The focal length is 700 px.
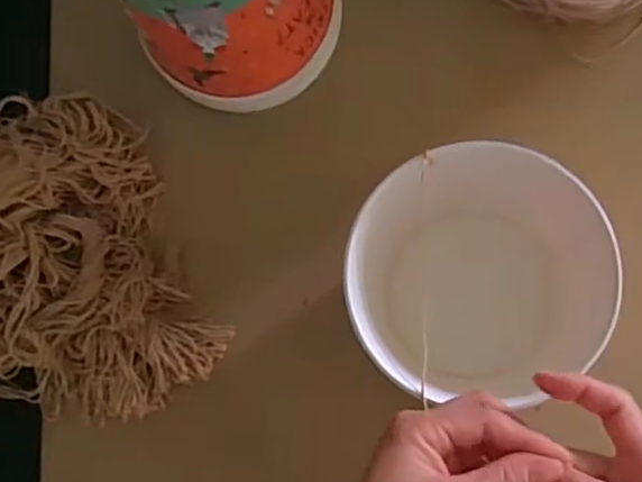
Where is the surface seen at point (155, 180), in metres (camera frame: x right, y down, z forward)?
(-0.136, -0.049, 0.598)

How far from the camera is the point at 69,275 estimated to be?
0.547m

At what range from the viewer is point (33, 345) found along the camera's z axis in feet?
1.786

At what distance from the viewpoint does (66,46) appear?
0.636m

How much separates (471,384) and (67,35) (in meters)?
0.452

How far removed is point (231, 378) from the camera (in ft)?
1.965

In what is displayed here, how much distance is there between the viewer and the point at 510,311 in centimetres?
51.2

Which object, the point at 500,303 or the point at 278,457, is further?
the point at 278,457

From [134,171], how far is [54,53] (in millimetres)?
142

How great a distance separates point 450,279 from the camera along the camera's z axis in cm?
52.2

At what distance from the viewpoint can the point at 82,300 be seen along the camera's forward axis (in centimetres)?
54.1

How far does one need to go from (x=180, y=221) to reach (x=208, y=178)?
45 millimetres

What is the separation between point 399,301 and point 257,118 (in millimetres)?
207

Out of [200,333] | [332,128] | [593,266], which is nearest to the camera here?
[593,266]

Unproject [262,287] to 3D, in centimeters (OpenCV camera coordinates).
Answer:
(-5.0, 4.0, 61.2)

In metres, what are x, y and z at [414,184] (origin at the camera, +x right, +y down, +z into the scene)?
(0.058, -0.034, 0.433)

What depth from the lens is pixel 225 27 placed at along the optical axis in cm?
48.7

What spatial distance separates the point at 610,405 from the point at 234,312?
0.345m

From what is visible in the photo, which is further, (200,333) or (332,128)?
(332,128)

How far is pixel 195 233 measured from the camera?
594 millimetres

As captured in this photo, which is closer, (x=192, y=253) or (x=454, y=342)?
(x=454, y=342)

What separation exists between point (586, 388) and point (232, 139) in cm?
38.2

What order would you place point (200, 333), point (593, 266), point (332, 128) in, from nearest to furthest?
point (593, 266) < point (200, 333) < point (332, 128)
